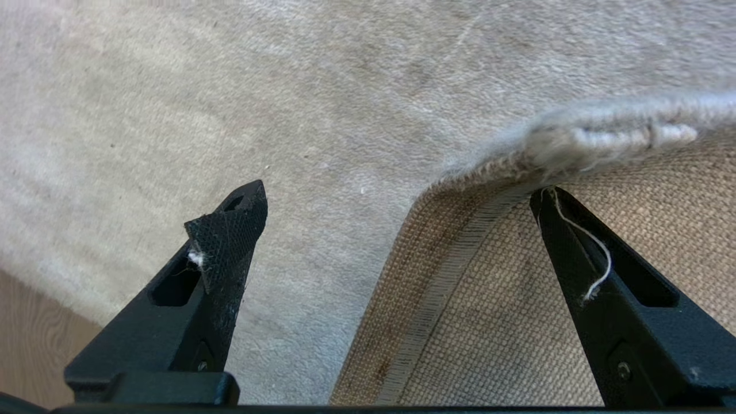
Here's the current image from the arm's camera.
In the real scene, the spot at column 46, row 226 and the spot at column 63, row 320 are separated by 124 millimeters, point to point.
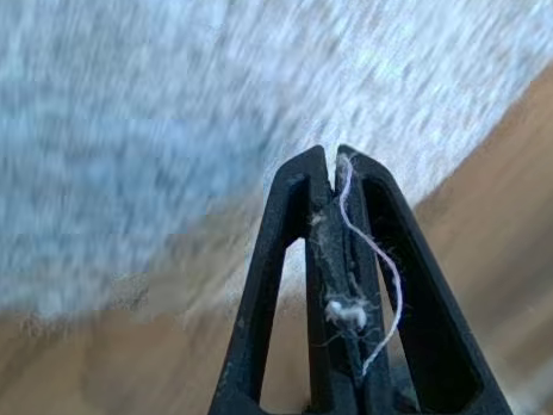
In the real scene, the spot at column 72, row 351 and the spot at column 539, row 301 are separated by 551 millimeters, point to point.
